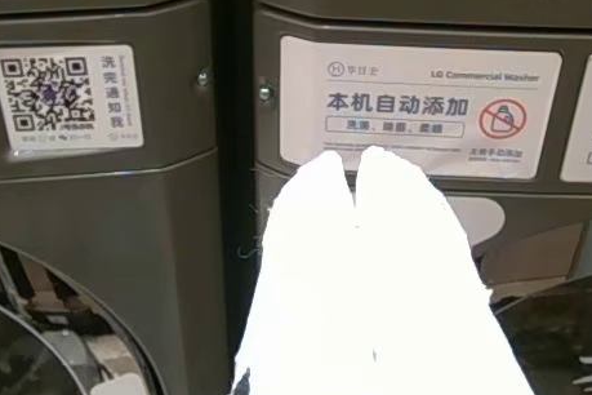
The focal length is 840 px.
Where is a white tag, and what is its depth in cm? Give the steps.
Position in the image: (449, 105)
Edges: (280, 101), (548, 117)
Size in pixels = sqrt((548 - 280)**2 + (117 - 101)**2) = 268 px
Real size ~ 18.8 cm
Distance from the camera = focal length * real size / size in pixels = 840 * 18.8 / 268 = 58.9 cm
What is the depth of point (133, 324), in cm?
75.4
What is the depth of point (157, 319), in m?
0.756
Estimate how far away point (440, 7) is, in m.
0.542
